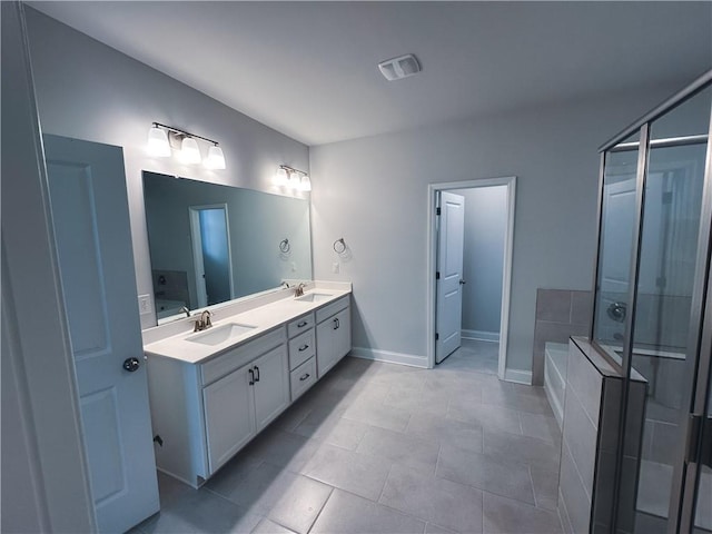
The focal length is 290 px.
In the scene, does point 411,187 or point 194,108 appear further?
point 411,187

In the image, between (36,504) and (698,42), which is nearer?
(36,504)

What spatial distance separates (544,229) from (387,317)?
70.7 inches

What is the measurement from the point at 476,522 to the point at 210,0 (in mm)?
2902

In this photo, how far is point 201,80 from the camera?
202 centimetres

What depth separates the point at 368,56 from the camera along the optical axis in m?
1.79

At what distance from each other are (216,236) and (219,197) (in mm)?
320

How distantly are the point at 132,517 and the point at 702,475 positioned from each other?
93.8 inches

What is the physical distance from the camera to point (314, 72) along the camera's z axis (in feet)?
6.39

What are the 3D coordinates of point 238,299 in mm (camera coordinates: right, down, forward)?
(-1042, 291, 2576)

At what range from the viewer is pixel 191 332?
211 cm

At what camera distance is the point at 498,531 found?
4.86 ft

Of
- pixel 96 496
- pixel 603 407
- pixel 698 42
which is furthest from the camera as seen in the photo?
pixel 698 42

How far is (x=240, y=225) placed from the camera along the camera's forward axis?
2.64 meters

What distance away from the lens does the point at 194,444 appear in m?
1.70

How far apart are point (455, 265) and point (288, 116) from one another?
8.00 ft

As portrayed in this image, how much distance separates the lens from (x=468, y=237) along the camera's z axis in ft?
13.5

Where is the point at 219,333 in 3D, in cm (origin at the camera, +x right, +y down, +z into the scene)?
(-105, 51, 223)

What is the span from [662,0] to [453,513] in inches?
110

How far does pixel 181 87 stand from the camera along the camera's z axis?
6.70ft

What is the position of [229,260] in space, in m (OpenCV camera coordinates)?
(-1.09, -0.05, 2.51)

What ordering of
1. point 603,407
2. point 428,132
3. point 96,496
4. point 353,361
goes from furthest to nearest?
point 353,361 > point 428,132 > point 96,496 > point 603,407

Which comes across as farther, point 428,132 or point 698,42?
point 428,132
